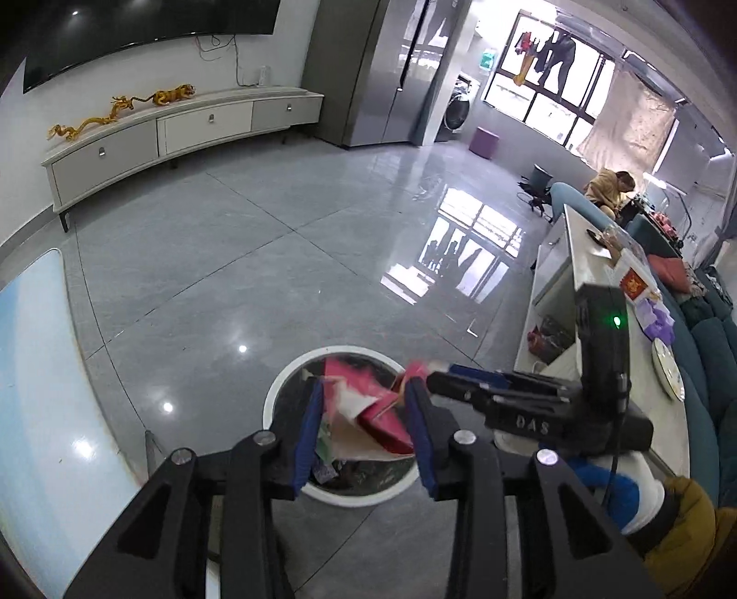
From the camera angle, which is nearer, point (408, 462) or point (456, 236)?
point (408, 462)

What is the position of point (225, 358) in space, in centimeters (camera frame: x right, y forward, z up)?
(-35.8, 66.4, -12.5)

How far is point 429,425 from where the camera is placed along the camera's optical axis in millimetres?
87

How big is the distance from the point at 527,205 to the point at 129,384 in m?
3.026

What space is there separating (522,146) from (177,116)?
374.2 cm

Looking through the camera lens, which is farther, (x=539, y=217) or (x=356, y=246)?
(x=539, y=217)

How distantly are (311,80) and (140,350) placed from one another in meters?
2.090

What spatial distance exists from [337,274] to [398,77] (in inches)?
68.83

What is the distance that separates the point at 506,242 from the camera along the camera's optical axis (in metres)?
1.520

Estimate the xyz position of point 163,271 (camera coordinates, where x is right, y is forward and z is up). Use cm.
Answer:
(-68.4, 78.2, 13.4)

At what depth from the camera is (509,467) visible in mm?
65

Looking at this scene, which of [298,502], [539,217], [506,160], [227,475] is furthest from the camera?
[506,160]

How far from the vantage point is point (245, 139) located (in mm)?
1659

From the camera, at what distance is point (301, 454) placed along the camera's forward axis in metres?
0.078

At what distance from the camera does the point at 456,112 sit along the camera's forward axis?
8.356ft

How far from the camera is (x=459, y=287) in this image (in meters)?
1.092

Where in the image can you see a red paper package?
(368,414)

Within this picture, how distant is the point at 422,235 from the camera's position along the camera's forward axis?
127.5 cm

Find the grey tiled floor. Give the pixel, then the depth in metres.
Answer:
[276,239], 1.009 metres
